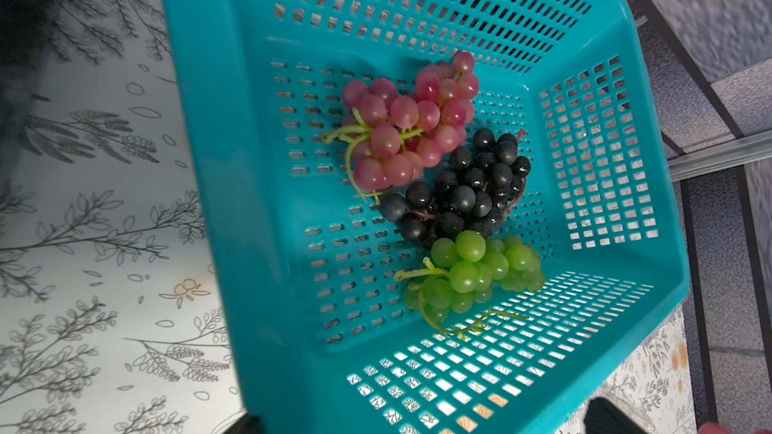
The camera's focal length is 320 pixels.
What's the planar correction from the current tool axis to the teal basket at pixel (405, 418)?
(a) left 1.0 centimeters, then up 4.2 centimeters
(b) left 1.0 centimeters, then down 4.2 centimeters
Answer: (b) left 1.0 centimeters, then down 4.2 centimeters
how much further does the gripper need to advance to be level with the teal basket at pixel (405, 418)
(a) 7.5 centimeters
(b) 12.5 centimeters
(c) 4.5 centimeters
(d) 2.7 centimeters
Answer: (d) 2.7 centimeters
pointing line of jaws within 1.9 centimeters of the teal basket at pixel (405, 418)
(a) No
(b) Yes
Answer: (a) No
